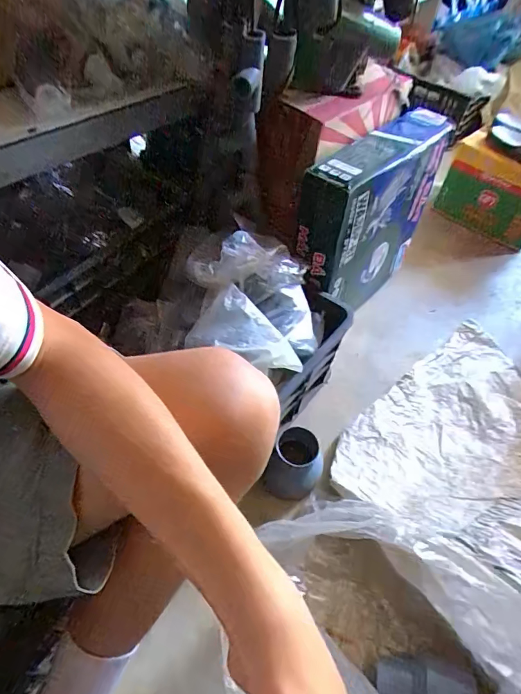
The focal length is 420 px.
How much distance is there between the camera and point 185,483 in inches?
9.82

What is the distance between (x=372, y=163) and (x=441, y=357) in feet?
1.38

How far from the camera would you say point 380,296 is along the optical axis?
1.01 metres

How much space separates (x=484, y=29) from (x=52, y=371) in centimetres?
285.8

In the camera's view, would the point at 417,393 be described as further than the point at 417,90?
No

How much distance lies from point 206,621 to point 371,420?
0.41 meters

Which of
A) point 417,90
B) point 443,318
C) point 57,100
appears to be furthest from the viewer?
point 417,90

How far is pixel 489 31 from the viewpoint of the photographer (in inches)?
79.52

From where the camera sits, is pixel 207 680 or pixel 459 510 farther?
pixel 459 510

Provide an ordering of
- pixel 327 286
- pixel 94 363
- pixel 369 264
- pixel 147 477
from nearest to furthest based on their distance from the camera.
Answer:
pixel 147 477
pixel 94 363
pixel 327 286
pixel 369 264

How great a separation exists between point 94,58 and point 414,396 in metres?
0.74

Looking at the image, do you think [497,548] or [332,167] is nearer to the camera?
[497,548]

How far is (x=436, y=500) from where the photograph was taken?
24.27 inches

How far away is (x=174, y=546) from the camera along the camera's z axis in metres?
0.25

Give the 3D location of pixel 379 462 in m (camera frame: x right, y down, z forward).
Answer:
(0.197, 0.191, 0.693)

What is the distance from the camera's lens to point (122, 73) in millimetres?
562

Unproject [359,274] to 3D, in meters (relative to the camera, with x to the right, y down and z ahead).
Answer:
(0.200, -0.146, 0.842)

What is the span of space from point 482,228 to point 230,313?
105.3cm

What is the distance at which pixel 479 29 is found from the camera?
6.983ft

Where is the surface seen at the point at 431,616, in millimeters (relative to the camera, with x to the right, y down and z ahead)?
(234, 369, 574)

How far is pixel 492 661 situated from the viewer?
45.3 centimetres

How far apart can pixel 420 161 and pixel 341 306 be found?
316 mm

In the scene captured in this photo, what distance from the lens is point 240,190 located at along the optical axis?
0.69 meters
